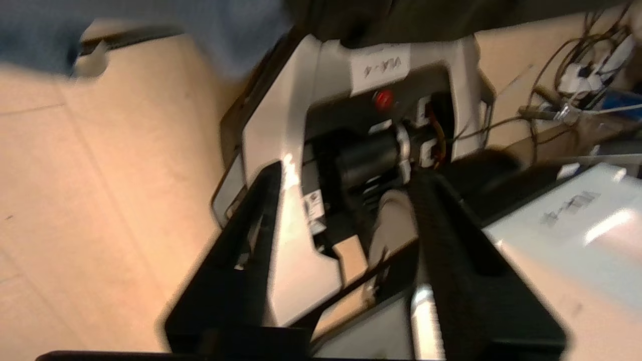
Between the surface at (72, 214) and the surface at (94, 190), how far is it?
5.0 centimeters
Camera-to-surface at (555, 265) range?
22.6 centimeters
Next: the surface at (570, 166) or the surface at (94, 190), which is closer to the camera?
the surface at (570, 166)
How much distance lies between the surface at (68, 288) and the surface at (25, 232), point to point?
13.0 centimeters
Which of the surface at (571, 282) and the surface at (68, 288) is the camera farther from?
the surface at (68, 288)
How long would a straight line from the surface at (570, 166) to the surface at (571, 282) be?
14.3 centimeters
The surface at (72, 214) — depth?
52.5 centimeters
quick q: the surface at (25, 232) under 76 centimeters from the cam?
yes
